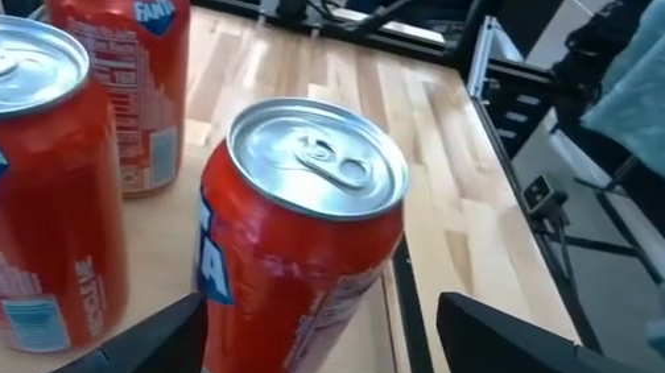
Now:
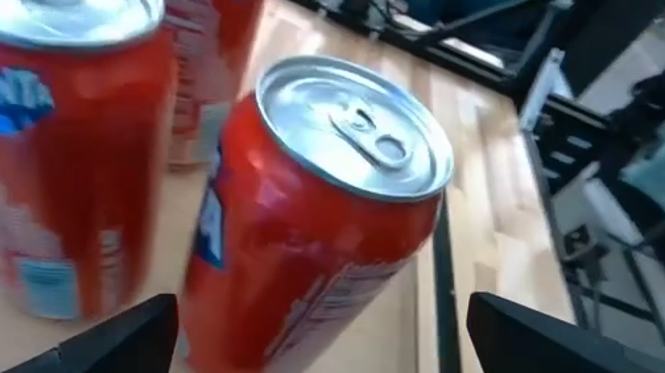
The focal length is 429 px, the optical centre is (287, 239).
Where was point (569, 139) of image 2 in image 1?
[518, 98]
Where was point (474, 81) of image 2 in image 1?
[418, 59]
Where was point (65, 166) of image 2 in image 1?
[29, 213]
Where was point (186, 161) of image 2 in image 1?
[146, 188]
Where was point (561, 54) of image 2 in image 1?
[494, 20]
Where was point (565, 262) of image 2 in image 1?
[530, 216]
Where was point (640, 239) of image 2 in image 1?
[609, 180]
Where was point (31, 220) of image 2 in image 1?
[8, 265]
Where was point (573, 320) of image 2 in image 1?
[547, 272]
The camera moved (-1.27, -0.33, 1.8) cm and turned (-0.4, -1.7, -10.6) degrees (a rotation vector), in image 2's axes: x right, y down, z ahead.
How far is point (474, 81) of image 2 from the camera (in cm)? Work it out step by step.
In image 1: (418, 59)
Lens distortion: small
With the camera's turn undone = (418, 59) rotated by (0.4, 1.7, 10.6) degrees = (464, 82)
Shift in x = 464 - 474 = -10 px
Pixels from centre = 464 - 287 = 177 px
Depth = (focal length * move right - pixels from centre * move ahead) / shift = (429 * (-1.27) - 177 * 1.8) / (-10) = (-544.83 - 318.6) / (-10) = -863.43 / (-10) = 86.3 cm
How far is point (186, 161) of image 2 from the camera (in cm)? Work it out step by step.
In image 1: (146, 188)
Lens distortion: small
With the camera's turn undone = (146, 188) rotated by (0.4, 1.7, 10.6) degrees = (172, 162)
Shift in x = 172 - 186 = -14 px
Pixels from centre = 172 - 287 = -115 px
Depth = (focal length * move right - pixels from centre * move ahead) / shift = (429 * (-1.27) - (-115) * 1.8) / (-14) = (-544.83 - (-207)) / (-14) = -337.83 / (-14) = 24.1 cm
